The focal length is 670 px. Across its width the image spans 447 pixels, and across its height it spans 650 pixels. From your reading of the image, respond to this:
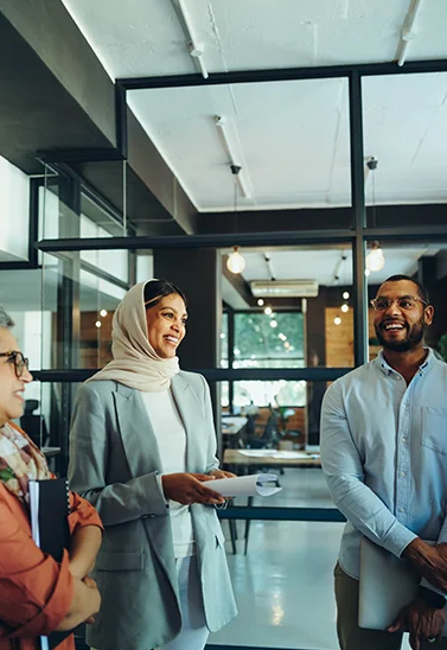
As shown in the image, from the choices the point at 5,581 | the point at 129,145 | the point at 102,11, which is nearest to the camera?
the point at 5,581

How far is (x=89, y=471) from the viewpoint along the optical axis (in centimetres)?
184

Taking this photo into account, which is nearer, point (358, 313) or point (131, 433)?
point (131, 433)

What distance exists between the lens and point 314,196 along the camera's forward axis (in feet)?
20.6

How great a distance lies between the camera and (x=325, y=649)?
3323 mm

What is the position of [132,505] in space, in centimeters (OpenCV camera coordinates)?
(-24, 48, 177)

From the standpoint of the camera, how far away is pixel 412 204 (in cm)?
656

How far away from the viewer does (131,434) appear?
1.85m

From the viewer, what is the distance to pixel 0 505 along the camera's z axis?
116 centimetres

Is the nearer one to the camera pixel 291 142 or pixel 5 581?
pixel 5 581

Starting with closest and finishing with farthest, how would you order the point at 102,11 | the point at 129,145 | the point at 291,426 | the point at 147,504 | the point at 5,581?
the point at 5,581 < the point at 147,504 < the point at 102,11 < the point at 129,145 < the point at 291,426

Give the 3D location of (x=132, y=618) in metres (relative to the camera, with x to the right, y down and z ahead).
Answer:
(-0.24, 0.76, 1.75)

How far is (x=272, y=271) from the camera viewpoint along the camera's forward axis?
8.33 m

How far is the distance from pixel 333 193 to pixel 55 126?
3.34 meters

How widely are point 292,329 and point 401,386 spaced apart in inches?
274

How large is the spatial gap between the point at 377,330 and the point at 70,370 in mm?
1904

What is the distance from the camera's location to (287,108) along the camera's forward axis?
416 cm

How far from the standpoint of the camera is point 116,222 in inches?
167

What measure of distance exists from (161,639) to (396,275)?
125 centimetres

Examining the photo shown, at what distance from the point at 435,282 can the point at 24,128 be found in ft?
18.4

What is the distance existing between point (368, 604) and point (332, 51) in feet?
8.70

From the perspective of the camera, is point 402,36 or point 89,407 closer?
point 89,407

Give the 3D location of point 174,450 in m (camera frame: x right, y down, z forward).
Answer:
(-0.14, 0.36, 1.94)
